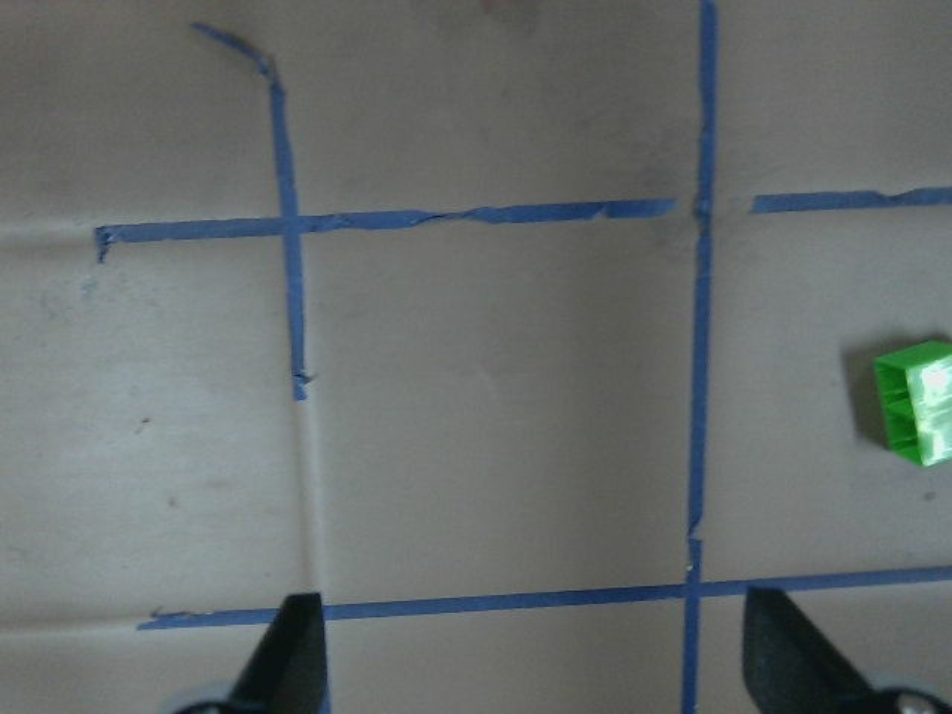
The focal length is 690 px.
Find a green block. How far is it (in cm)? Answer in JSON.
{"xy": [914, 375], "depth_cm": 39.1}
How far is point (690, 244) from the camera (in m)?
0.405
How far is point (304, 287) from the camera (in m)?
0.401
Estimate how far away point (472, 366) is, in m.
0.413
